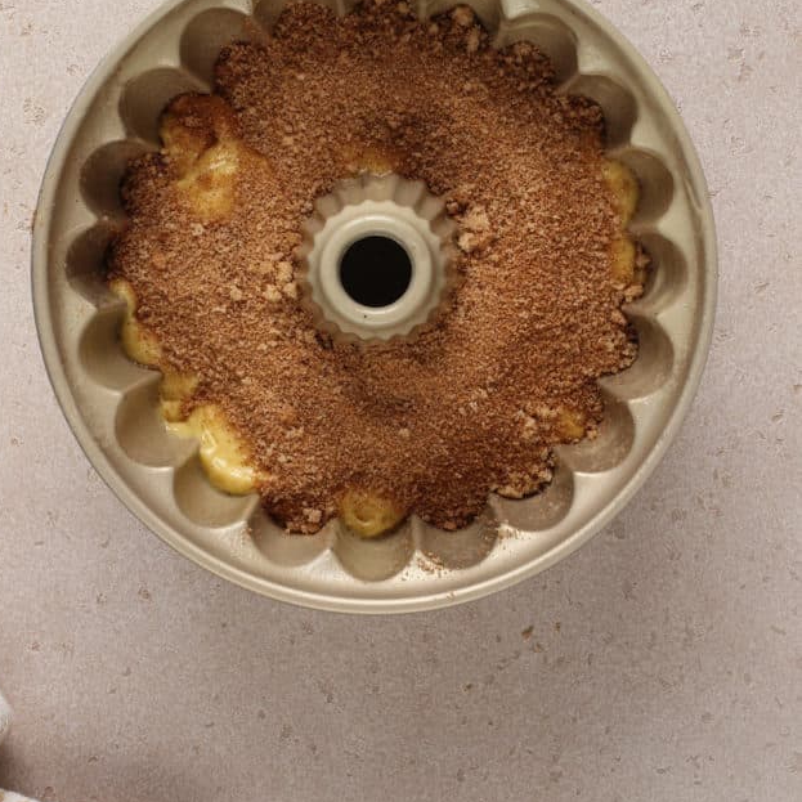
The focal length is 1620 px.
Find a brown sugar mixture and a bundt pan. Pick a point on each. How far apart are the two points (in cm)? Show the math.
Brown sugar mixture: at (494, 304), depth: about 64.2 cm
Bundt pan: at (129, 390), depth: about 62.3 cm
Gap across the image: about 14.6 cm
Depth gap = 64.2 - 62.3 = 1.9 cm
Distance = sqrt(gap across the image^2 + depth gap^2) = sqrt(14.6^2 + 1.9^2) = 14.7 cm
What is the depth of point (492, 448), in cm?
63.9
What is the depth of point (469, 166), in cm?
64.3
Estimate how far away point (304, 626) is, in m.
0.778
